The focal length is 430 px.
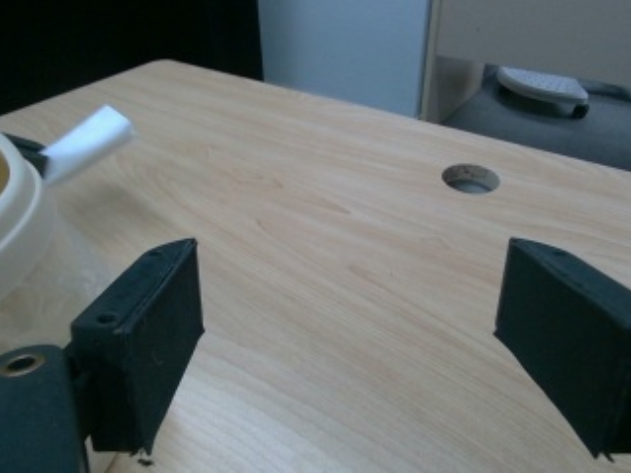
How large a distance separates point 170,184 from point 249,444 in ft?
0.855

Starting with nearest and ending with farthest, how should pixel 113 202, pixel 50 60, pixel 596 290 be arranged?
pixel 596 290
pixel 113 202
pixel 50 60

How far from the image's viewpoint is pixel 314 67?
1.727 metres

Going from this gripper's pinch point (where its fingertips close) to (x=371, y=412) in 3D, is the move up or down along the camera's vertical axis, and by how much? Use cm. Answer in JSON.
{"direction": "down", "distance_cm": 8.1}

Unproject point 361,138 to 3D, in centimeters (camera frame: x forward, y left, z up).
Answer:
(44.2, -4.8, 10.1)

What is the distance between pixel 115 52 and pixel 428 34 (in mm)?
1016

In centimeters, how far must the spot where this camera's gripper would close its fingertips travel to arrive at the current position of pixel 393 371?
14.3

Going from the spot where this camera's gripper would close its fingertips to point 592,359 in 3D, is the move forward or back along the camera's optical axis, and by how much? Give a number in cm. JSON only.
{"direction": "back", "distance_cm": 4.1}

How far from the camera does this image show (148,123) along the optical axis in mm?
503

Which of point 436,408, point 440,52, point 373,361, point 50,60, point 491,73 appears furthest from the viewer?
point 491,73

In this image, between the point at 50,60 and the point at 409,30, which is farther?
the point at 409,30

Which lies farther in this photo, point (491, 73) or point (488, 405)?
point (491, 73)

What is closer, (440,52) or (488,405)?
(488,405)

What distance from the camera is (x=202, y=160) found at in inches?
16.79

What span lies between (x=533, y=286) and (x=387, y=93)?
162.3 cm

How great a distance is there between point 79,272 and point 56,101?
1.699 ft

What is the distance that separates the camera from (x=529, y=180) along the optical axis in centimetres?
36.9

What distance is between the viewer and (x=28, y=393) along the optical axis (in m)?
0.055

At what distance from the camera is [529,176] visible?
14.68 inches

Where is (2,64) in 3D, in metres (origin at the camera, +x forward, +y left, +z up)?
(1.138, 0.843, 0.465)

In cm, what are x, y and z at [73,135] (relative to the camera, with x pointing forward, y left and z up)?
(32.0, 18.2, 7.7)

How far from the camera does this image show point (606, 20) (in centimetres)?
109.2

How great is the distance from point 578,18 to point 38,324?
55.00 inches

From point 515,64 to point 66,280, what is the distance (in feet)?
4.688

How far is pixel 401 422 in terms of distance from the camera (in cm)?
21.3

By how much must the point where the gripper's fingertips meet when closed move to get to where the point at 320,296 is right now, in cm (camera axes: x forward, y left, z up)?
(16.7, 0.5, -3.1)

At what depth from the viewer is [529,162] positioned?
39.1 cm
